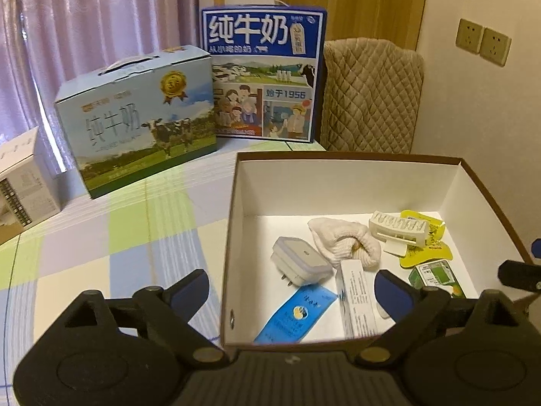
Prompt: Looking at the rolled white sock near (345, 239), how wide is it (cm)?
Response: 5.0

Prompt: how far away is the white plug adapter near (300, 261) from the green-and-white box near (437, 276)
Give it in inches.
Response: 7.2

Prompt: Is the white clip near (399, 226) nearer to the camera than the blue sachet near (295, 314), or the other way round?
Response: blue sachet

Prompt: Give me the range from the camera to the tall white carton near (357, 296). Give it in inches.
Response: 12.0

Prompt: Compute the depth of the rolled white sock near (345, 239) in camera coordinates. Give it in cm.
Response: 35.4

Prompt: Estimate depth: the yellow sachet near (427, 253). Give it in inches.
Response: 14.5

